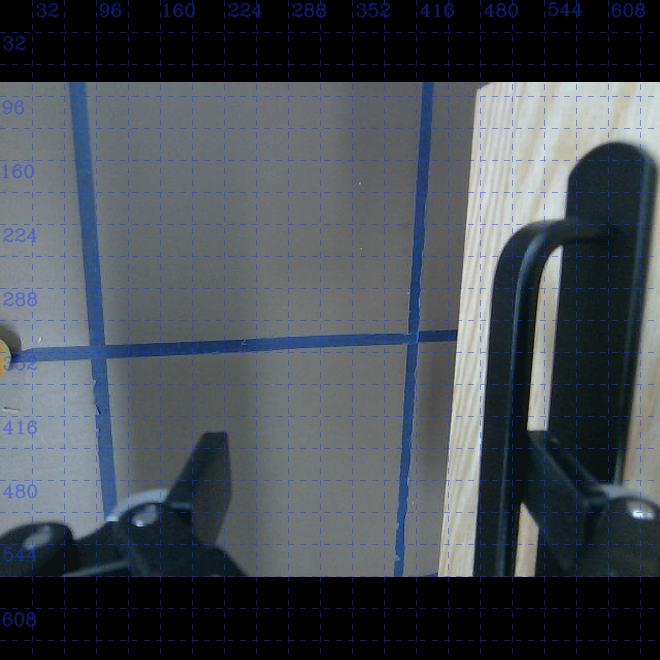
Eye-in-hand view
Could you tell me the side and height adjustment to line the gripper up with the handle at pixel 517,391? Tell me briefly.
Just 3.8 cm right and 2.7 cm up.

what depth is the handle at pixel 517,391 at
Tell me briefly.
Looks like 13.1 cm.

